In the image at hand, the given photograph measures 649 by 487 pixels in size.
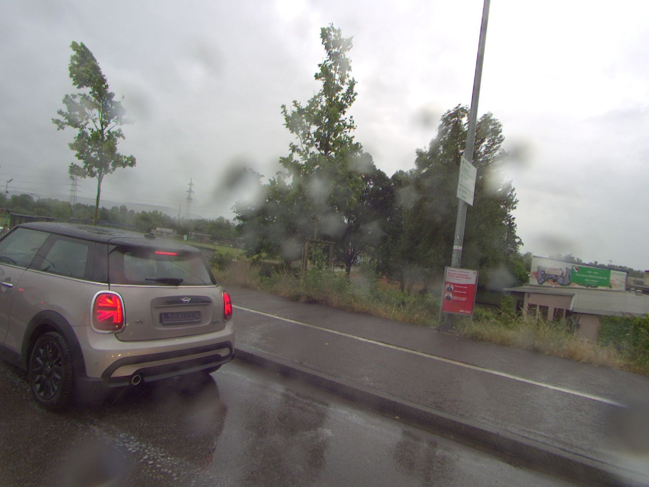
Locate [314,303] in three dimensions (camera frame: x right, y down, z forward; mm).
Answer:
(-216, 1388, 9551)

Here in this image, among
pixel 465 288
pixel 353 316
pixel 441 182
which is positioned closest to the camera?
pixel 465 288

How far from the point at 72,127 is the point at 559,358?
61.3 ft

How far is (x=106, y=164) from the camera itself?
690 inches

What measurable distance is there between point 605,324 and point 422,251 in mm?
17585

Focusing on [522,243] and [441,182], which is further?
[522,243]

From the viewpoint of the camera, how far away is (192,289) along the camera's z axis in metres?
3.75

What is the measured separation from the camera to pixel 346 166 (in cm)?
1122

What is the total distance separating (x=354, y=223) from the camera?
1890 inches

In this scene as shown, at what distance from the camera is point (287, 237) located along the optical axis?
1861 inches

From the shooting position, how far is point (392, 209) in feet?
128

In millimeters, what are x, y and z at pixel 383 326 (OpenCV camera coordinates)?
(1152, 1559, 7701)

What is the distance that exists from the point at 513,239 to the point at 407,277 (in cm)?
2270

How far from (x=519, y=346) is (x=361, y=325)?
2.95 meters

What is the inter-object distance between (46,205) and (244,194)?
25.6m

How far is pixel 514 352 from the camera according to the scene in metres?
6.82

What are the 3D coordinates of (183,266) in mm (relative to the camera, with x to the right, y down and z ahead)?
(-1359, 214, 3908)

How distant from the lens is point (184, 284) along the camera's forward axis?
3750 millimetres

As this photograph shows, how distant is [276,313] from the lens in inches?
309

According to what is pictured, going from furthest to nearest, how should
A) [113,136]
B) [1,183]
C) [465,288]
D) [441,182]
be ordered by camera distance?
[441,182] → [1,183] → [113,136] → [465,288]

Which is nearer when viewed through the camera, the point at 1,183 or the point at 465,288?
the point at 465,288

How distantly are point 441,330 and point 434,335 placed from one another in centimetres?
53
